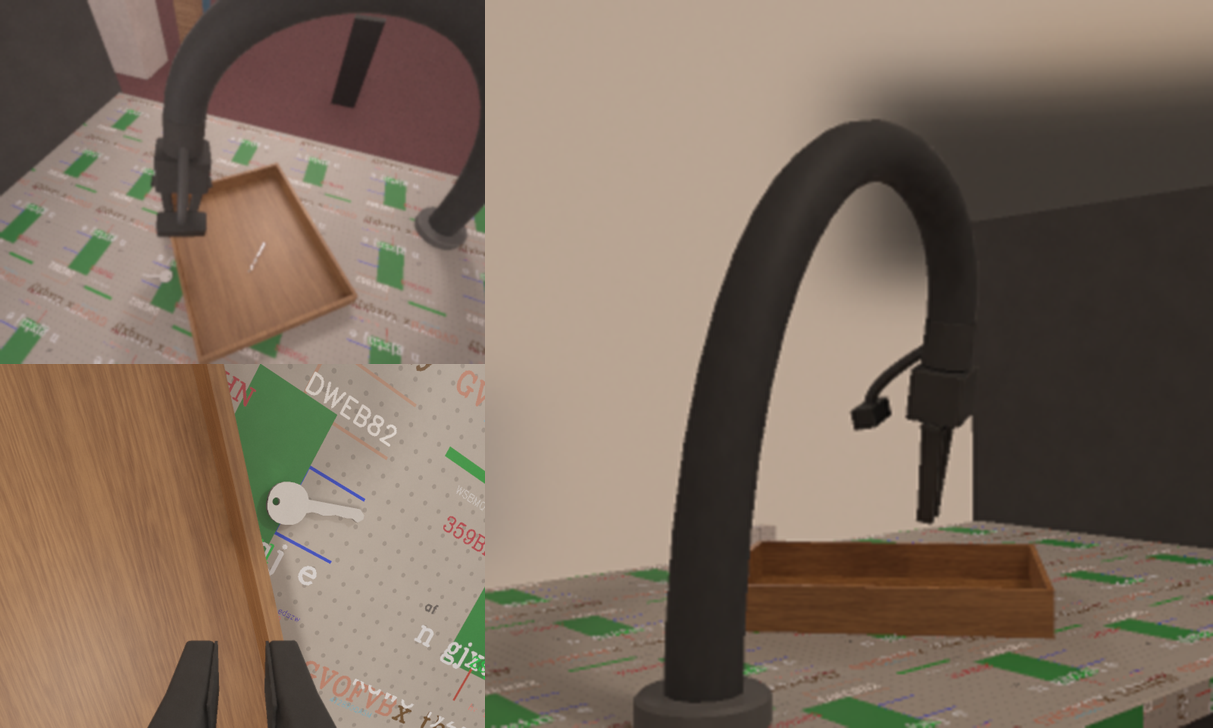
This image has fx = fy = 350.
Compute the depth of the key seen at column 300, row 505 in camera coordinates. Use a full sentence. Along the camera's viewing axis, the key seen at column 300, row 505 is 18.0cm out.
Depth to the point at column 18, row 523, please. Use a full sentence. Looking through the camera, the point at column 18, row 523 is about 15.6cm away.
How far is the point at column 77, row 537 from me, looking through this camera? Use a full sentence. The distance from the camera to the point at column 77, row 537 comes out to 16.1cm.
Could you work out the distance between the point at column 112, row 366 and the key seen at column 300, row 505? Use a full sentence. As the crow flies, the point at column 112, row 366 to the key seen at column 300, row 505 is 10.7cm.
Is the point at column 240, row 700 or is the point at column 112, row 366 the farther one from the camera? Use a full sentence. Of the two, the point at column 240, row 700 and the point at column 112, row 366, the farther is the point at column 240, row 700.
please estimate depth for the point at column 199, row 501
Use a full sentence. The estimated depth of the point at column 199, row 501 from the camera is 16.9cm.
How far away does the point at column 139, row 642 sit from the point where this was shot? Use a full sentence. The distance from the camera to the point at column 139, row 642 is 17.5cm.
